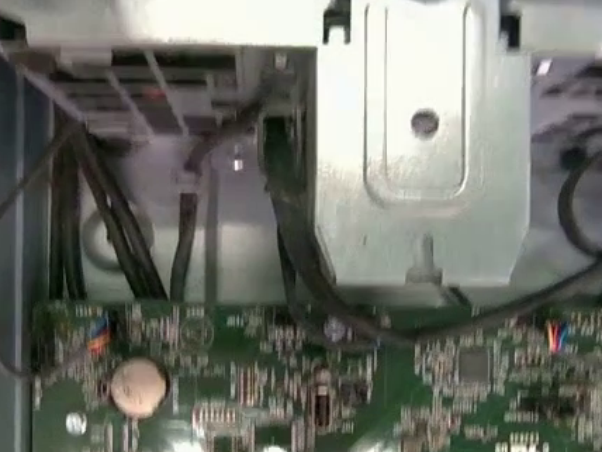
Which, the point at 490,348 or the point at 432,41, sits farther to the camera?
the point at 490,348

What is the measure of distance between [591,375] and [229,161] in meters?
0.158

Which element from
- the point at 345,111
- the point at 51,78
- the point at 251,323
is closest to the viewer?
the point at 345,111

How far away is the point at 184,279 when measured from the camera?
0.216 metres

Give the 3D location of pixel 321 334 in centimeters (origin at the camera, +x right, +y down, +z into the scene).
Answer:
(0.7, 4.0, 20.2)

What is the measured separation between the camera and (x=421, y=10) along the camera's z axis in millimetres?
130

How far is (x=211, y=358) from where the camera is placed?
0.200 m

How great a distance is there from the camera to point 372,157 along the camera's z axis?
126 millimetres

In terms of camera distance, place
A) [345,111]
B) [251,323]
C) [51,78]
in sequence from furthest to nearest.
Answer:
1. [251,323]
2. [51,78]
3. [345,111]

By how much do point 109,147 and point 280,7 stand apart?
0.111m

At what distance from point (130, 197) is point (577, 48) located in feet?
0.515

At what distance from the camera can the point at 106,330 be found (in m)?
0.179

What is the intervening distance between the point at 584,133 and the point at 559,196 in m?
0.024

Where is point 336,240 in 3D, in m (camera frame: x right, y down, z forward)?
(0.008, 0.003, 0.124)

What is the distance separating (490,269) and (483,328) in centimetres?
8.5

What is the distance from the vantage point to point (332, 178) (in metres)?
0.125

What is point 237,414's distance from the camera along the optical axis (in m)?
0.199

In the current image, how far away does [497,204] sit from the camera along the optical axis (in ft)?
0.418

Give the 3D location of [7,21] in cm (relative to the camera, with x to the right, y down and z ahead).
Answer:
(-6.7, -4.6, 12.6)

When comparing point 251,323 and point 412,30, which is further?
point 251,323

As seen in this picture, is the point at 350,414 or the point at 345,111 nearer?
the point at 345,111

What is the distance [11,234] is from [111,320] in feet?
0.150

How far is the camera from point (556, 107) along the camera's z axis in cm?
17.6
